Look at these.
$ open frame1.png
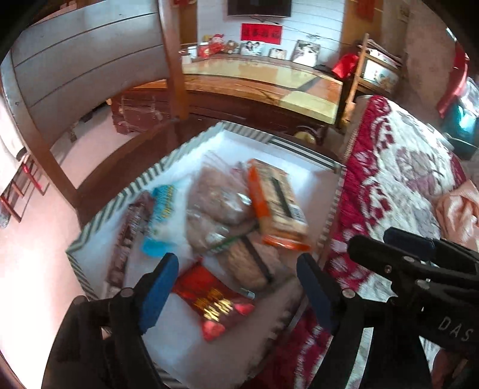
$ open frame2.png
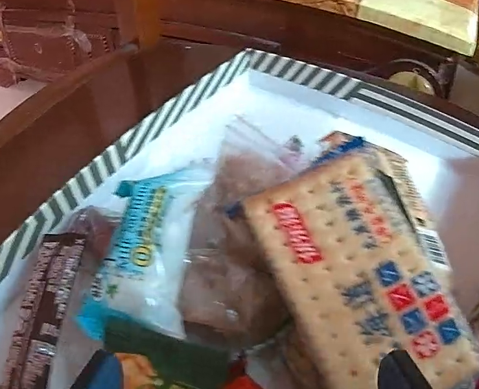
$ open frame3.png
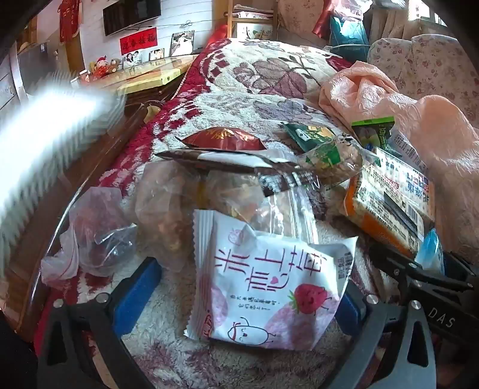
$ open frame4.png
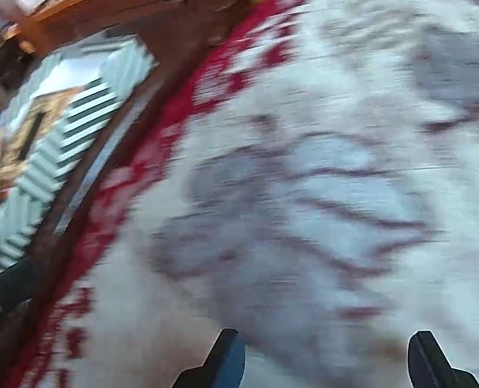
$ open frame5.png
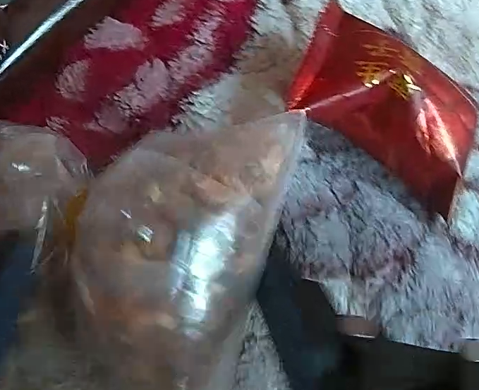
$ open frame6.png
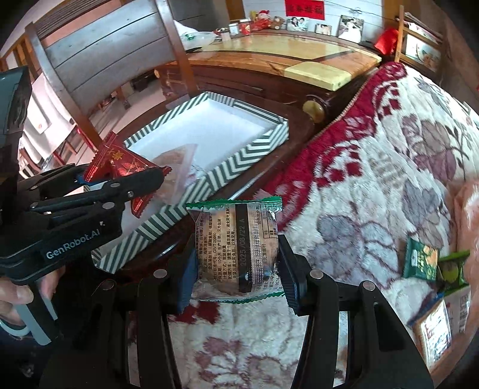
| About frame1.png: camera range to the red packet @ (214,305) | 13 cm |
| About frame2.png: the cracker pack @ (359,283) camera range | 14 cm |
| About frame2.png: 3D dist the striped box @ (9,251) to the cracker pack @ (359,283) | 17 cm |
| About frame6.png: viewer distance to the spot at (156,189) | 14 cm |
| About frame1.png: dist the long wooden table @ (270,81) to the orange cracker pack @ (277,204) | 64 cm |
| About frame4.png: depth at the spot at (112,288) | 20 cm |
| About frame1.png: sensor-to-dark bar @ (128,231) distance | 16 cm |
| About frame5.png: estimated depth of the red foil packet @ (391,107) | 12 cm |
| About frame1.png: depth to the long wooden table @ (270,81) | 59 cm |
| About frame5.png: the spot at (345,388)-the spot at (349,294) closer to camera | the spot at (345,388) |
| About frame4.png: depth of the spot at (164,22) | 35 cm |
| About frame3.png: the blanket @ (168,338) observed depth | 8 cm |
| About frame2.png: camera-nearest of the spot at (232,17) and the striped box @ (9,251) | the striped box @ (9,251) |
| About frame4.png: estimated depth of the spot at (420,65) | 19 cm |
